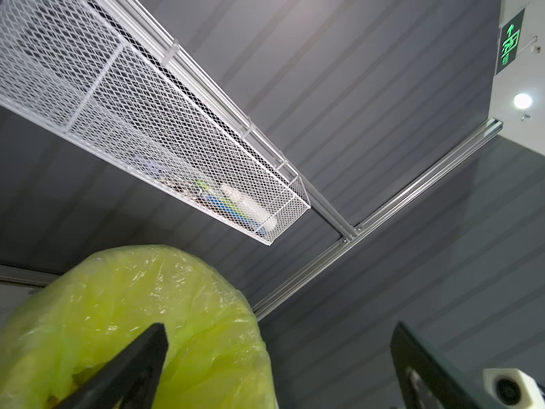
Lateral shift needed to align the end effector with the green bin bag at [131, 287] (inches)? Use signs: + is left.
7.1
Robot self-check: advance 10 inches in gripper direction; still short of the green bin bag?
No.
